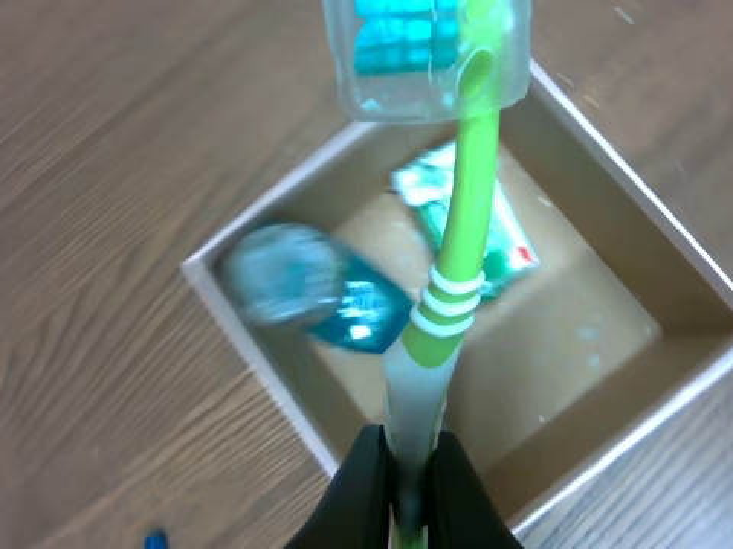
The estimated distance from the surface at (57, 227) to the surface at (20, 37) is 6 in.
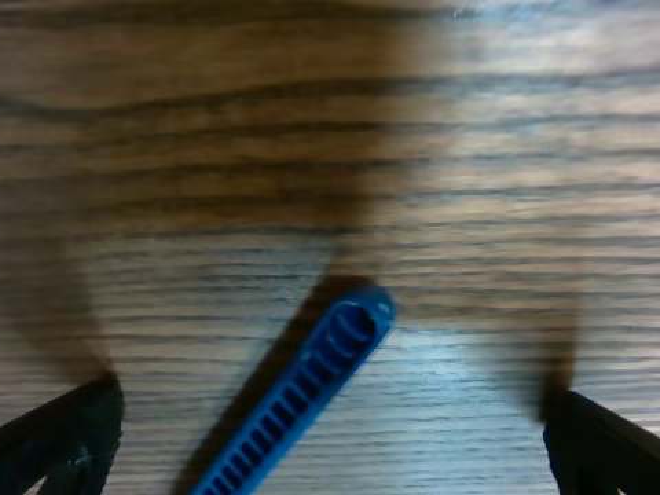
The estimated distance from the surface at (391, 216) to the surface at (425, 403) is 2 in.
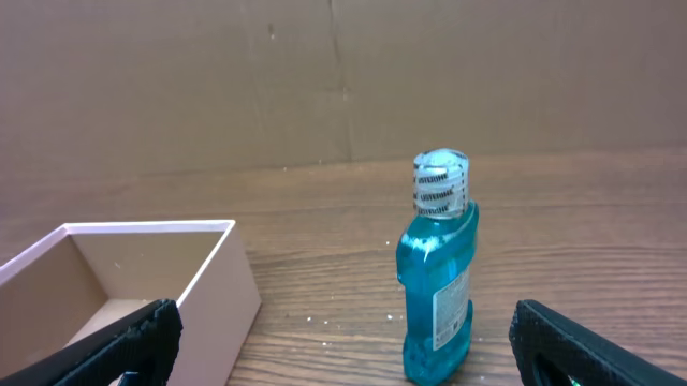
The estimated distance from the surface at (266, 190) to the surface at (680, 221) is 21 in.
